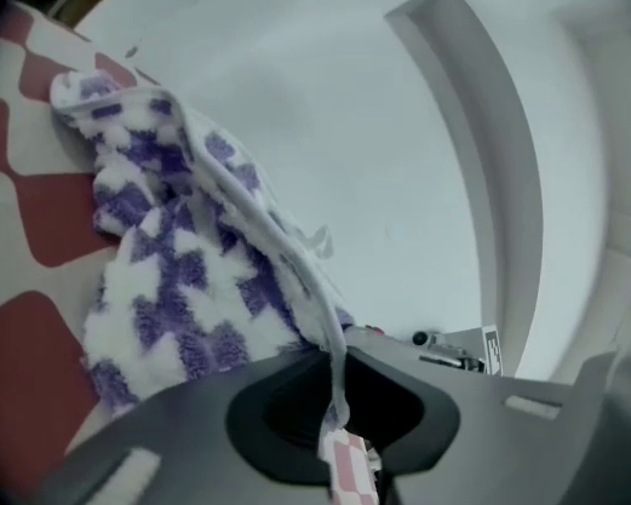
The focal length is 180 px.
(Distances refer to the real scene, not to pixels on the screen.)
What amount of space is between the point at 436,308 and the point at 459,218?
316 mm

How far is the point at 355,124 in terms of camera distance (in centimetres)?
37.1

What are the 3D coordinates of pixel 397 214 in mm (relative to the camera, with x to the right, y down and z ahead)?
(212, -99, 440)

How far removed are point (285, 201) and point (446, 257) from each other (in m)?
0.50

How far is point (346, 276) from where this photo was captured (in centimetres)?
47.9

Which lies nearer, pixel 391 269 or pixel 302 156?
pixel 302 156

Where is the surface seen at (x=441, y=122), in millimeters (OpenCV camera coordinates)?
(333, -360, 369)

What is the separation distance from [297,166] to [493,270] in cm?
78.1

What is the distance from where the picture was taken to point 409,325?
0.55 metres

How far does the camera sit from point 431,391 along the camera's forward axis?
49 mm

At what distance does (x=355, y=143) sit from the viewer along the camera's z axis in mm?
384

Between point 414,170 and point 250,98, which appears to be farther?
point 414,170

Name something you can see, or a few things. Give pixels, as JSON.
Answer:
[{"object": "towel", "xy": [178, 262]}]

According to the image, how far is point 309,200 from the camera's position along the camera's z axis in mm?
416

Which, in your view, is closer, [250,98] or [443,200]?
[250,98]

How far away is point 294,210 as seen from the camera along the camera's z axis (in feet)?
1.38

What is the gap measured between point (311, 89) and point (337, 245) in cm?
38.1

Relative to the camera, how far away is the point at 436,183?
418mm
